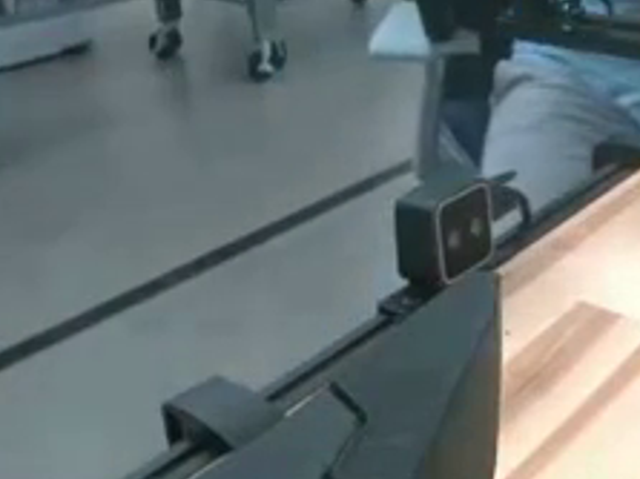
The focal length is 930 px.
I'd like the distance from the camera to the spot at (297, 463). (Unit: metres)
About 0.07 m
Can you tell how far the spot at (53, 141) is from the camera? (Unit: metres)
About 3.12 m
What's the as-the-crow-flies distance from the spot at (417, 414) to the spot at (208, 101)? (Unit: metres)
About 3.35 m
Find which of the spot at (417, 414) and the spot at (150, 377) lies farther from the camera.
The spot at (150, 377)
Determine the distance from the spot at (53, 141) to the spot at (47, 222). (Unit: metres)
About 0.63 m
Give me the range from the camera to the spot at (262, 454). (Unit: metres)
About 0.07 m
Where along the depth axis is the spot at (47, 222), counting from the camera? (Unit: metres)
About 2.56 m
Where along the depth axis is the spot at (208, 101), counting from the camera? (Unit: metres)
About 3.36 m
